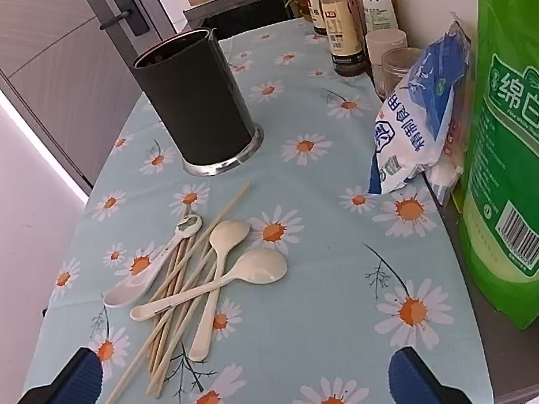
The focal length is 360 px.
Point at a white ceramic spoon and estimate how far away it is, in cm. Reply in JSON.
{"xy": [132, 286], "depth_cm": 37.6}
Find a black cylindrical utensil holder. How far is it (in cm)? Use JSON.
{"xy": [187, 78], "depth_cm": 35.2}
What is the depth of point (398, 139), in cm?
32.0
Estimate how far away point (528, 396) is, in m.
0.179
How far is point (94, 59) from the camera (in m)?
1.297
